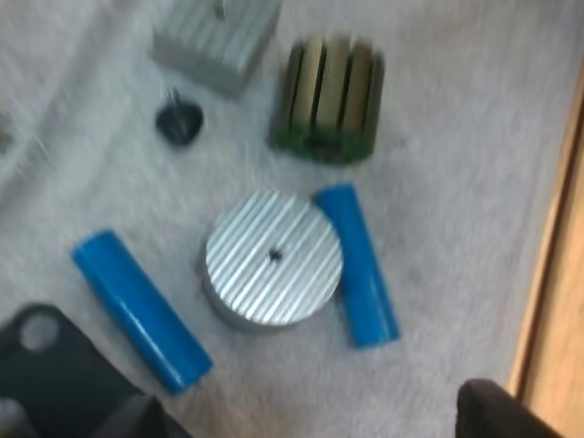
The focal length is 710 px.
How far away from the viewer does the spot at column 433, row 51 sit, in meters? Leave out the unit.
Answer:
0.314
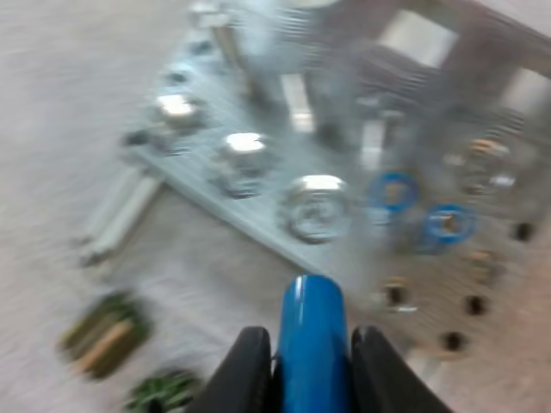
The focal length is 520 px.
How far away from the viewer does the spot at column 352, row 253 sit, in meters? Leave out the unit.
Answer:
0.285
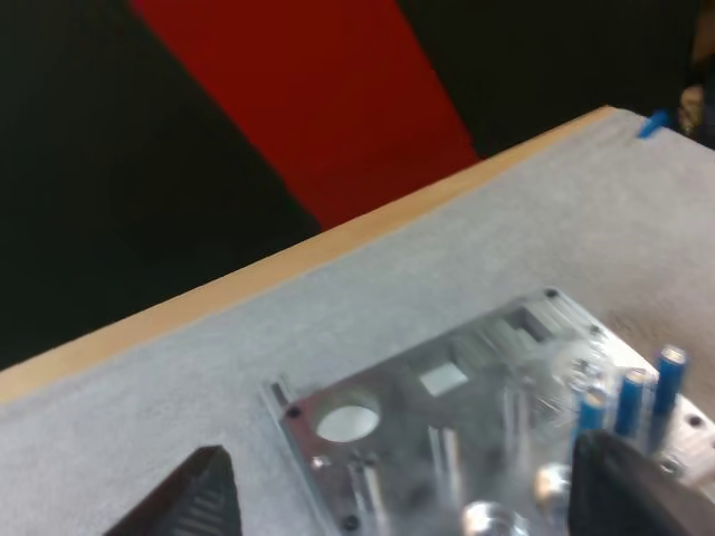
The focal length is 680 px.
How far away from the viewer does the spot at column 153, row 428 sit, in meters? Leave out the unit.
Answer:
0.541
